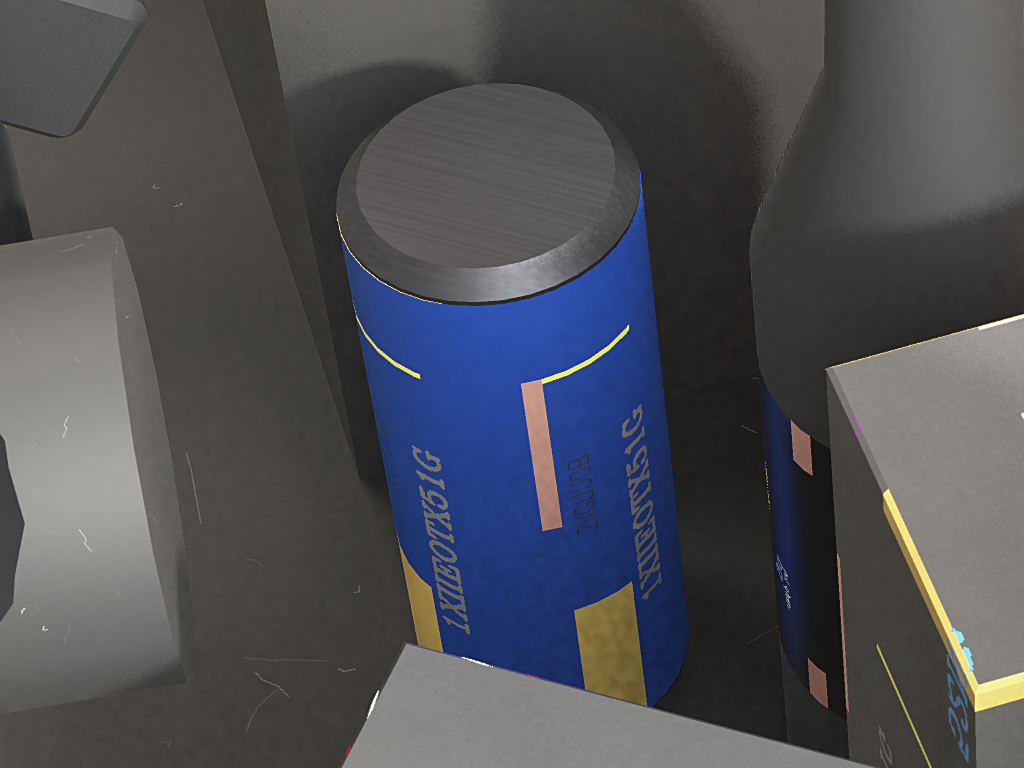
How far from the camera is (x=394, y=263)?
66.7 cm

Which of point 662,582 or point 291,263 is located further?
point 291,263

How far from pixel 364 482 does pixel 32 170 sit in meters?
0.126

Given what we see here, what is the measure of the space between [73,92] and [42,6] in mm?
20

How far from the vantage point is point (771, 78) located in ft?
2.494

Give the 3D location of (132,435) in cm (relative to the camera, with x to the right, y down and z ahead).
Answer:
(-5.1, 0.7, 52.9)

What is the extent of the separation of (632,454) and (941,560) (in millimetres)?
183

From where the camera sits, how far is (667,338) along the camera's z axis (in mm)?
805

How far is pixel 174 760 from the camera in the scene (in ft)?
2.517

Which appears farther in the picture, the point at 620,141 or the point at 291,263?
the point at 291,263

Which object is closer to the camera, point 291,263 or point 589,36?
point 589,36

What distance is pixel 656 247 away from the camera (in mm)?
785

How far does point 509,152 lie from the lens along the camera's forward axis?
0.679 metres

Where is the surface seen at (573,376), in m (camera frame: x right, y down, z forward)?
(0.011, -0.001, 0.680)

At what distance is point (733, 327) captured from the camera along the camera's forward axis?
2.651ft

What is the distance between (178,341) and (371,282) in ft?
0.582

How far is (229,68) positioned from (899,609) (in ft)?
1.209

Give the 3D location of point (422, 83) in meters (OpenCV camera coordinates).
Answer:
(-0.017, -0.056, 0.737)

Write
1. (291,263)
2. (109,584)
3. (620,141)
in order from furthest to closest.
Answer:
(291,263) → (620,141) → (109,584)

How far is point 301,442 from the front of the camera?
820 millimetres

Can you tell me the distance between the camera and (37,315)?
536 mm

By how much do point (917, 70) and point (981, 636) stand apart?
0.378 ft

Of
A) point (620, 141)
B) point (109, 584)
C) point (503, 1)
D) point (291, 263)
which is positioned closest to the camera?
point (109, 584)
